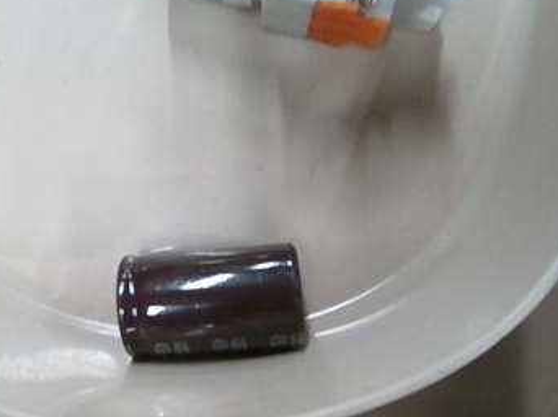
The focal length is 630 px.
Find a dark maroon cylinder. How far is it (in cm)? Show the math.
Pixel: (227, 302)
Opposite edges: (117, 309), (303, 296)
Size in pixels = sqrt((303 - 117)^2 + (309 - 296)^2) = 186 px
True size ≈ 5.3 cm
Distance from the camera = focal length * true size / size in pixels = 630 * 5.3 / 186 = 18.0 cm
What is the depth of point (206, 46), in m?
0.19
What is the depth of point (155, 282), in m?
0.18
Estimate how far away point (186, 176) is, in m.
0.19
